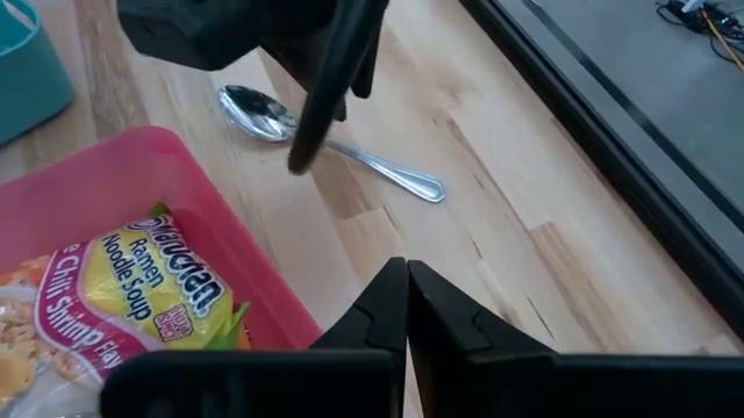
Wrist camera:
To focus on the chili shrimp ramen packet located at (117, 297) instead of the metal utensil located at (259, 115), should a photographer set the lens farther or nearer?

Nearer.

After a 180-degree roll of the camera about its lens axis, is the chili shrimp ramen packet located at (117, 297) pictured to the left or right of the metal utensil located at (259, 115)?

Right.

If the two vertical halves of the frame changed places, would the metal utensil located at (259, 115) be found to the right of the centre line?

Yes.

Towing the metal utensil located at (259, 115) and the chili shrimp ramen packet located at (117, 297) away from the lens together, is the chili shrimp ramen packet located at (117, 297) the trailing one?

Yes.

